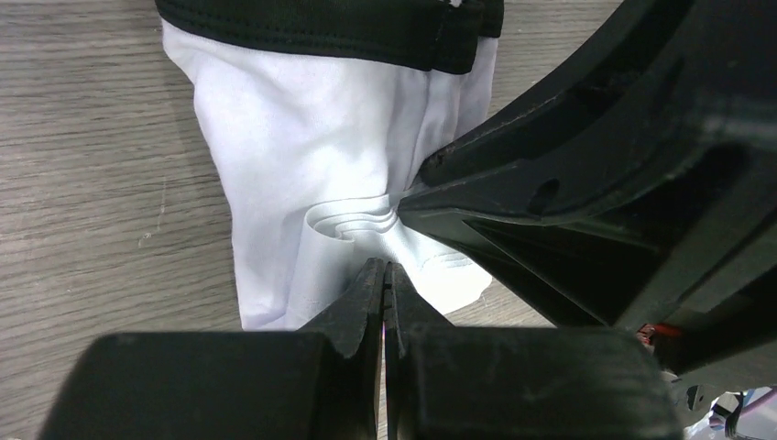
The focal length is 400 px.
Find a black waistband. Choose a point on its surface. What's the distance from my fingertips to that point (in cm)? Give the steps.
Where the fingertips would meet: at (381, 270), depth ≈ 14.9 cm
Black waistband: at (419, 34), depth ≈ 11.2 cm
Forward = object depth - fingertip depth = 11.2 - 14.9 = -3.7 cm
Right of the fingertips ≈ 1.1 cm
Down from the fingertips ≈ -7.1 cm
Straight-line distance = √(forward² + right² + down²) = √((-3.7)² + 1.1² + (-7.1)²) = 8.1 cm
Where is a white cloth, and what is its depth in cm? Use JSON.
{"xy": [324, 127], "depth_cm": 12.1}
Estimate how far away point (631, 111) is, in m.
0.06
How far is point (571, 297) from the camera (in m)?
0.10
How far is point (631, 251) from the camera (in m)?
0.09
